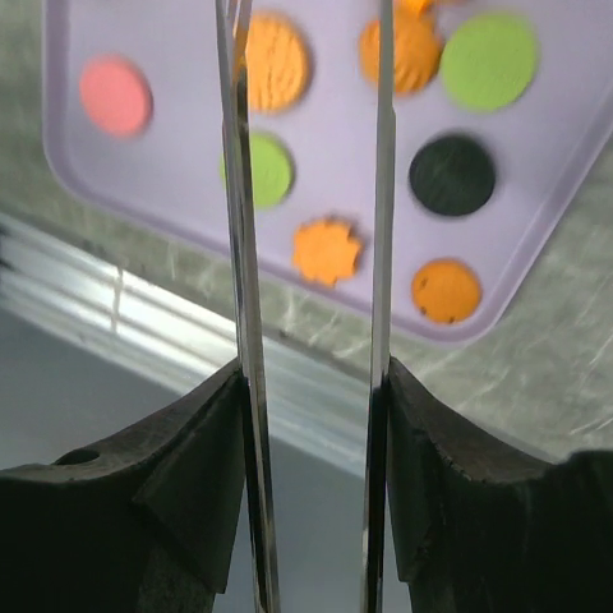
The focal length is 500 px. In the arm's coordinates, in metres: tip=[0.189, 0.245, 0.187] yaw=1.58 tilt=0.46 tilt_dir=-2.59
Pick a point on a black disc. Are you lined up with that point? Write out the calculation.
Black disc: at (454, 169)
Where the gripper would land: (397, 204)
Error right in the image: about 0.030 m
Error up in the image: about 0.025 m
Image right, in the arm's axes = (cos(yaw), sin(yaw)) = (cos(1.58), sin(1.58)) = (-0.009, 1.000)
Image up, in the arm's axes = (-sin(yaw), cos(yaw)) = (-1.000, -0.009)
Move = error right * image right + error up * image up = 0.030 * (-0.009, 1.000) + 0.025 * (-1.000, -0.009) = (-0.025, 0.030) m
Target = tip + move = (0.189, 0.245) + (-0.025, 0.030) = (0.164, 0.275) m
Distance to move = sqrt((-0.025)^2 + 0.030^2) = 0.039 m
Lined up (within 0.02 m)? 0.039 >= 0.02, so no
